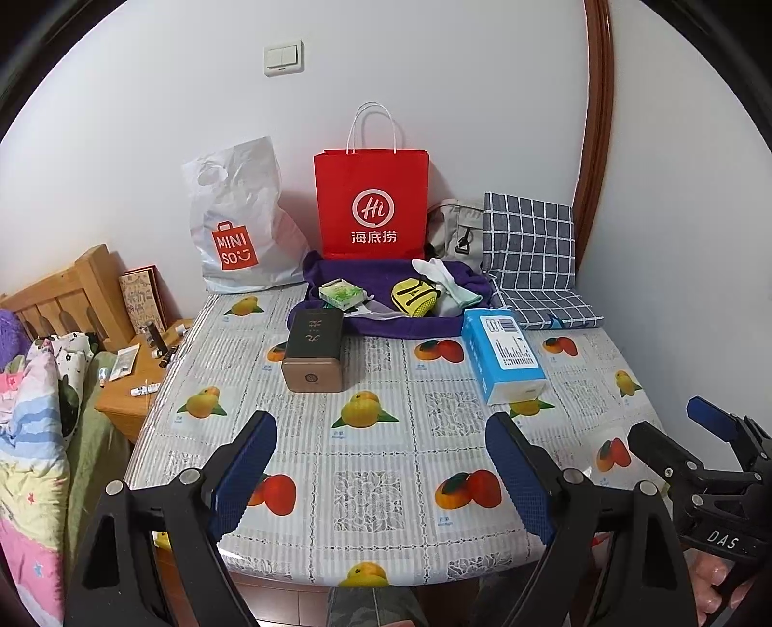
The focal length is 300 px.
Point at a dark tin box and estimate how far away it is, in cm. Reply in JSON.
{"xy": [312, 349], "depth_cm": 39.8}
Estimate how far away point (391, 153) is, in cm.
50.0
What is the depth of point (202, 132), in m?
0.494
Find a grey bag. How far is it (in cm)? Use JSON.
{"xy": [457, 232], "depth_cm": 62.9}
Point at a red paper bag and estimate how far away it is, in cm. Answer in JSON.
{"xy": [371, 207], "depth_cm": 56.7}
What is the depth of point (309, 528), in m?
0.274
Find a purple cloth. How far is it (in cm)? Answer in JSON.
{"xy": [400, 325], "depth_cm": 49.3}
